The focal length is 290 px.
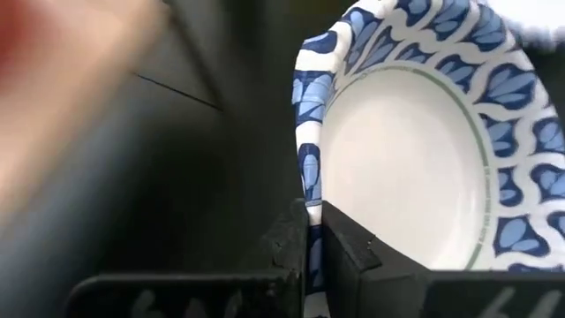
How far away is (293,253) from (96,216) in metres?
0.326

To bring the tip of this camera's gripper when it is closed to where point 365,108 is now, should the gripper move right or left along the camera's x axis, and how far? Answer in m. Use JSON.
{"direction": "right", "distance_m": 0.037}

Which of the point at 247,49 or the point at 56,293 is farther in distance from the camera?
the point at 247,49

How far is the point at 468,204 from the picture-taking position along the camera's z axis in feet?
0.596

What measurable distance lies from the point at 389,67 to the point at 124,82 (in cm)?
34.5

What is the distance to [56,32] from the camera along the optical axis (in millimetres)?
213

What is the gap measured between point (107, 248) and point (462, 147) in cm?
33.9

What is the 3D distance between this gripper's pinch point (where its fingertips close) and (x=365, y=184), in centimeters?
6.8

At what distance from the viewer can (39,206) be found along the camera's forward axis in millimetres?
320

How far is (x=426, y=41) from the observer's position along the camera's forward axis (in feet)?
0.509

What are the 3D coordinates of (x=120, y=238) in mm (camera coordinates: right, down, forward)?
(-176, 81, 303)

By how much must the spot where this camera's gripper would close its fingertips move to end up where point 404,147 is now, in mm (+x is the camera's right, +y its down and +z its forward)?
(63, -28, 65)

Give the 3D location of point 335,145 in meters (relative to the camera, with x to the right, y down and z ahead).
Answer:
(0.028, -0.010, 0.161)

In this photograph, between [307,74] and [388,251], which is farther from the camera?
[307,74]

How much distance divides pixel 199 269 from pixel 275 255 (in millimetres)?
255

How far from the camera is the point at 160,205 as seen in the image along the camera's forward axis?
1.026ft

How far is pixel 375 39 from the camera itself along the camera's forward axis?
0.454 feet

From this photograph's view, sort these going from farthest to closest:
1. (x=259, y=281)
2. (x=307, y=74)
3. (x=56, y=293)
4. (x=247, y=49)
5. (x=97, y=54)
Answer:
(x=247, y=49) > (x=56, y=293) > (x=97, y=54) > (x=307, y=74) > (x=259, y=281)

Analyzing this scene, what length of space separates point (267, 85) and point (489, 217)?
272 mm

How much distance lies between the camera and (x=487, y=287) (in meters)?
0.035

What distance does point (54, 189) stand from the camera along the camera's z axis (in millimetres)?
326

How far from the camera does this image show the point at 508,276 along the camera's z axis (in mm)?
35

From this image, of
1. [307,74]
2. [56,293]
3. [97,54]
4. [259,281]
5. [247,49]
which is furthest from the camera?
[247,49]

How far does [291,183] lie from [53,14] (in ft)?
0.816

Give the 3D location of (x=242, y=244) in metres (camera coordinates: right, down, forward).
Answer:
(-0.044, 0.084, 0.295)

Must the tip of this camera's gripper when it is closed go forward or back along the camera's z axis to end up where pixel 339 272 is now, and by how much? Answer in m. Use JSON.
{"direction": "back", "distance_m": 0.039}

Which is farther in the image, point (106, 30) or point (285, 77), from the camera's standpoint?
point (285, 77)
